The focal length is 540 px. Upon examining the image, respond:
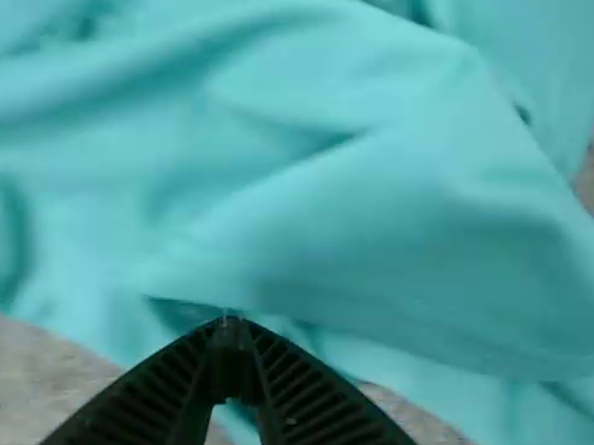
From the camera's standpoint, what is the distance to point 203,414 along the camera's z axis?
0.347 ft

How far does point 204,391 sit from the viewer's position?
106 mm

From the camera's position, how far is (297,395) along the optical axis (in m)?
0.099

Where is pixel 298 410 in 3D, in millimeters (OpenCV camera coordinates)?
(0, 32, 93)

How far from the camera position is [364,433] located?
0.287 ft

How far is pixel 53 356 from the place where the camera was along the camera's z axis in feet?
0.585

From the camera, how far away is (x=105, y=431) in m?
0.086

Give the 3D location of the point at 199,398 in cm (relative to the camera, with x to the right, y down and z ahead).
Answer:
(-1.8, 3.3, 10.2)

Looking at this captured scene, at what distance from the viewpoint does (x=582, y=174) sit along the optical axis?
165 mm

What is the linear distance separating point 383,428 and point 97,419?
4.6 cm

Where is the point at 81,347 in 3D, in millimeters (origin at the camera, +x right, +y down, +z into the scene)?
(-72, 41, 177)

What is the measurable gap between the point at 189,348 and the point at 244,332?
12mm

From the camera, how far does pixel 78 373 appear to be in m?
0.182

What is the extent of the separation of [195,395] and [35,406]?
0.389 ft

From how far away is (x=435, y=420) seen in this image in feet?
0.648
